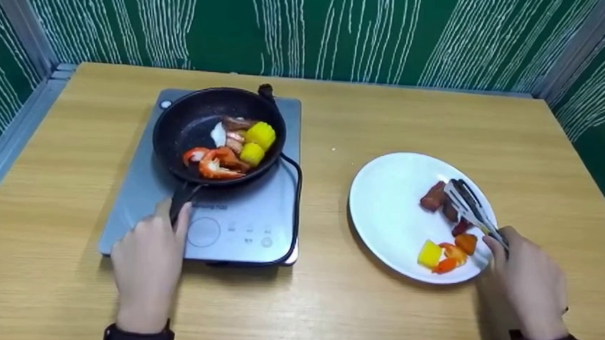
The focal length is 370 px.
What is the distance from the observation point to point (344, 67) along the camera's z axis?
34.87 inches

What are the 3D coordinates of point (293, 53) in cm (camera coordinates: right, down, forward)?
(-2.1, -26.9, 84.7)

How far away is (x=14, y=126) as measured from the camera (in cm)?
75.0

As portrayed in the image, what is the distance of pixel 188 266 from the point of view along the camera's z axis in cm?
56.9

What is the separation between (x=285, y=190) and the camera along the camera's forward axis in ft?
2.02

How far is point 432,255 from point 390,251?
0.07 meters

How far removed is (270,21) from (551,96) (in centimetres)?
72.3

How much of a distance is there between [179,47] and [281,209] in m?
0.48

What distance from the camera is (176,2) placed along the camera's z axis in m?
0.74

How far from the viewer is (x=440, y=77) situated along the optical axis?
0.91 metres

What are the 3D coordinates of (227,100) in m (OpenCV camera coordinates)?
(-0.136, -0.126, 0.673)

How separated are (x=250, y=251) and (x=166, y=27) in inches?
20.96

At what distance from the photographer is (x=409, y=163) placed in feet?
2.29

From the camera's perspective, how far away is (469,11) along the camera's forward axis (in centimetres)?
76.5

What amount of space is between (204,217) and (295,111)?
0.911 feet

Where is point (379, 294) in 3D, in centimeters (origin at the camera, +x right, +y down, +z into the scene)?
(11.6, 18.6, 57.9)

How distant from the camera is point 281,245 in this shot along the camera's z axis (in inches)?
21.85

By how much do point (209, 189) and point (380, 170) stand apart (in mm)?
302
